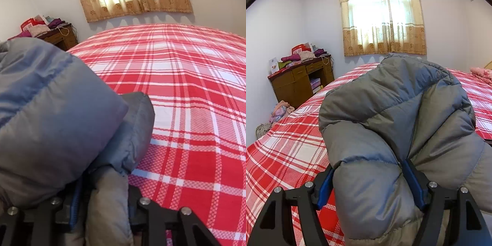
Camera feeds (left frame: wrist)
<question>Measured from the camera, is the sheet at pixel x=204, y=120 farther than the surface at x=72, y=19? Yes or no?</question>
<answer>No</answer>
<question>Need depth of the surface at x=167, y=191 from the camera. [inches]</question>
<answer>~4.1 in</answer>
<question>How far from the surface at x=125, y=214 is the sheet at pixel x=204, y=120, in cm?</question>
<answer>~14.2 cm</answer>
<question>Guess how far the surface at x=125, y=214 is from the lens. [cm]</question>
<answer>~6.4 cm</answer>
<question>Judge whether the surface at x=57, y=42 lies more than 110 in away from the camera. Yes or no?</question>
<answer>No</answer>
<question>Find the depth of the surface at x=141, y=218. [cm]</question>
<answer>~6.5 cm</answer>
